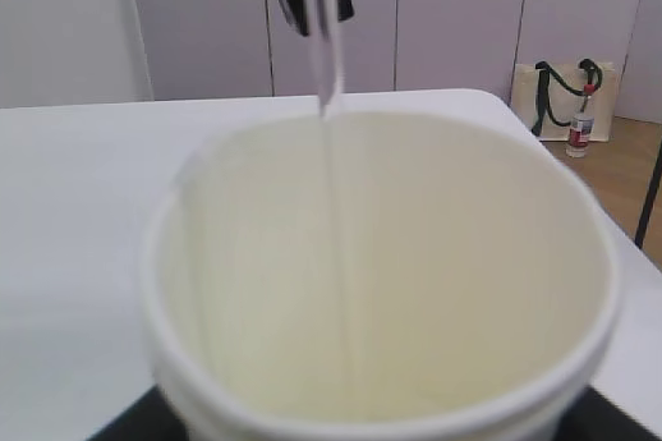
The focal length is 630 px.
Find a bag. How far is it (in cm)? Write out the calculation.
Position in the image: (547, 93)
Endpoints: (511, 98), (615, 100)
Span in pixels = √((615 − 511)² + (100 − 98)²) = 104 px
True span ≈ 36.0 cm
Distance from the camera = focal length × true span ÷ span in pixels = 630 × 36.0 ÷ 104 = 218.1 cm
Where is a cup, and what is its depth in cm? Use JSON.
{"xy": [372, 219], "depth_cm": 12.3}
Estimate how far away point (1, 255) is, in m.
0.300
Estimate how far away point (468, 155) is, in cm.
11.2
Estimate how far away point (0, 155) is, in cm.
39.1
